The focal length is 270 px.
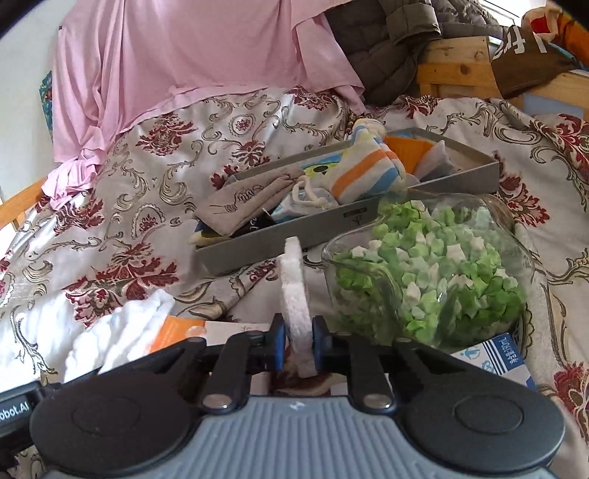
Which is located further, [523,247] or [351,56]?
[351,56]

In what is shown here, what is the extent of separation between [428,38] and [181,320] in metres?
0.76

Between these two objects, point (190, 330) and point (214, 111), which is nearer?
point (190, 330)

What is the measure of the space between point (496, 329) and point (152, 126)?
2.573 feet

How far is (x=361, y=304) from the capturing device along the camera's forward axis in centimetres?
16.7

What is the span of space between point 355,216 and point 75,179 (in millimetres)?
776

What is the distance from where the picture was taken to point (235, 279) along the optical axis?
25.4 cm

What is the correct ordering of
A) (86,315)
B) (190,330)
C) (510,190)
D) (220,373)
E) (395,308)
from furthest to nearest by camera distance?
(510,190)
(86,315)
(190,330)
(395,308)
(220,373)

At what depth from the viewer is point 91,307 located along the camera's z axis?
0.23 m

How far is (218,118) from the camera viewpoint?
0.57 m

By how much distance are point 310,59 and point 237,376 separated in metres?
0.79

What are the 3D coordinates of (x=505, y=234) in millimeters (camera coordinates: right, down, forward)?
(160, -17, 167)

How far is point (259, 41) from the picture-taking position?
0.77 meters

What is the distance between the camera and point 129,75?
0.69 m

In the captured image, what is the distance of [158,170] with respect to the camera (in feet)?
1.60

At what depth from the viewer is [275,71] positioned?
81.9 cm

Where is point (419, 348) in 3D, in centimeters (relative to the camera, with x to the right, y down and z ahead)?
(3.9, 3.0, 7.9)

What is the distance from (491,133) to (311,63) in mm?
533

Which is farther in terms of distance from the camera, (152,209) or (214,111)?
(214,111)

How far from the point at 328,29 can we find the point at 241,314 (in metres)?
0.79

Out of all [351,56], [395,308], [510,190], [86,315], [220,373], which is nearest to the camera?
[220,373]

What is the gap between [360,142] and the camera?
9.10 inches

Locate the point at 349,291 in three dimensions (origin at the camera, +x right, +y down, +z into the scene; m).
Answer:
(0.033, 0.023, 0.172)
